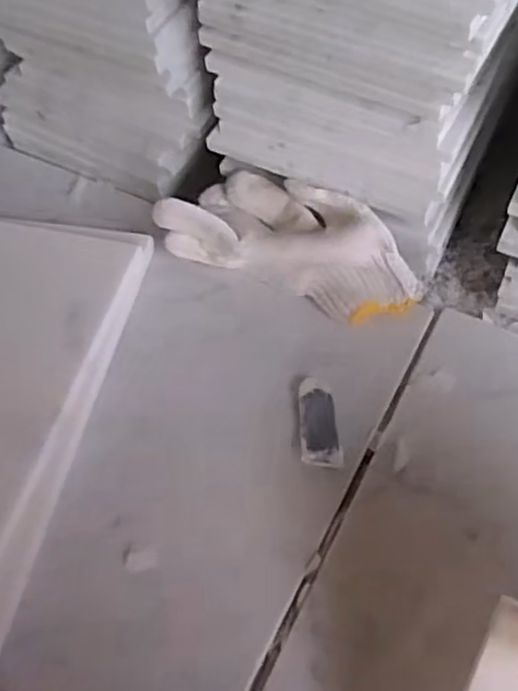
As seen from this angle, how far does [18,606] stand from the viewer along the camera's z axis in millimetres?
401

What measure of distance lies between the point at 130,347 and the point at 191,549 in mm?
138

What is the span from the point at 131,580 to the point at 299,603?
93 millimetres

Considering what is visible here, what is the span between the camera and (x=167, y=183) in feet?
1.749

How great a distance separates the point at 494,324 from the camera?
1.566 ft

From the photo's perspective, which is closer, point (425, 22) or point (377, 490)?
point (425, 22)

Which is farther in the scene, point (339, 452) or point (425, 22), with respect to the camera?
point (339, 452)

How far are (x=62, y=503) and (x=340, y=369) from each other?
7.24 inches

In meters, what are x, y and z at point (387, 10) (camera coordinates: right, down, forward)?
(0.060, -0.157, 0.331)

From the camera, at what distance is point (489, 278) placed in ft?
1.659

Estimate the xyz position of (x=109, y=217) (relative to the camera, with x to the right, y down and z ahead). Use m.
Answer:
(-0.109, -0.094, 0.540)

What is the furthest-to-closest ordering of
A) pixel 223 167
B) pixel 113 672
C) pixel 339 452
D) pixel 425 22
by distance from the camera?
pixel 223 167
pixel 339 452
pixel 113 672
pixel 425 22

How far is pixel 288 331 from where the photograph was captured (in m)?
0.479

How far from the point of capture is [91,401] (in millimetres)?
451

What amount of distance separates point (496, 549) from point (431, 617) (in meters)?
0.052

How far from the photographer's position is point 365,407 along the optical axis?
44.8cm

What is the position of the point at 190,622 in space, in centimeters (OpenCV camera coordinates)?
(-3.6, 14.8, 39.6)

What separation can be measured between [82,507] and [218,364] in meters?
0.118

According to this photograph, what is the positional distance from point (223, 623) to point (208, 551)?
3.9 cm

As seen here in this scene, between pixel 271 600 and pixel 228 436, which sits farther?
pixel 228 436

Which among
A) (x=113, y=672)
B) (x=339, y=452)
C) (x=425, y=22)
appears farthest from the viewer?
(x=339, y=452)

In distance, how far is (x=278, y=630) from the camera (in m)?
0.387

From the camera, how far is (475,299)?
49.6cm
